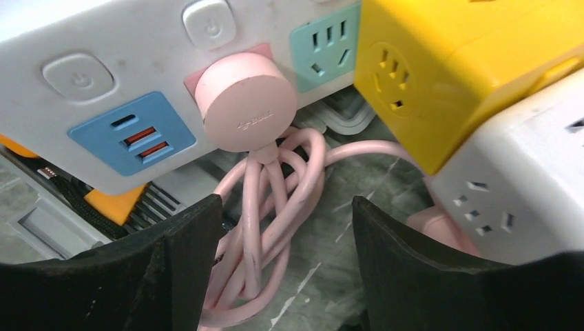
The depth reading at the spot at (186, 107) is 112 mm.
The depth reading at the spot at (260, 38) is 104 mm.
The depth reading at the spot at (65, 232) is 185 mm.
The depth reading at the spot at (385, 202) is 196 mm.
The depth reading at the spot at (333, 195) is 195 mm.
